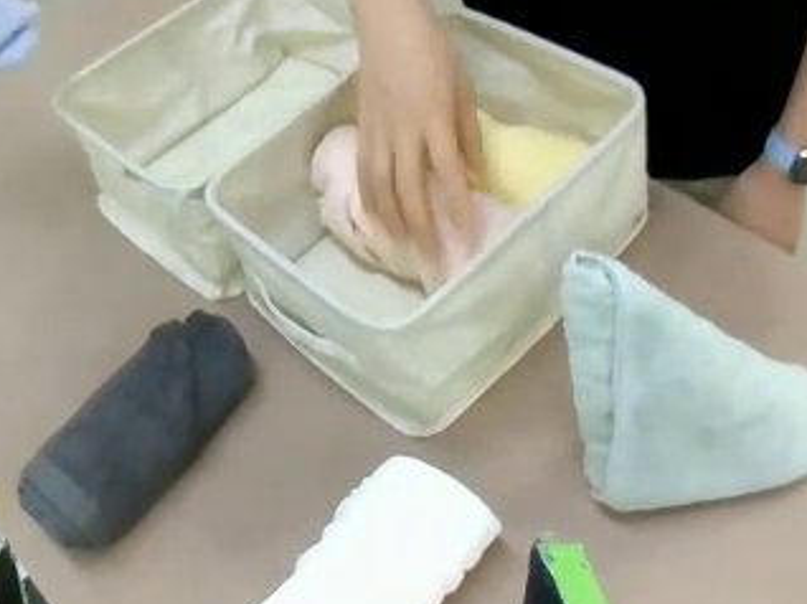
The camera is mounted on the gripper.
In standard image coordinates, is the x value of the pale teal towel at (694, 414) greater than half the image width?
yes
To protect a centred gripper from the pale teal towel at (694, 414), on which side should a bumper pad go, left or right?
right
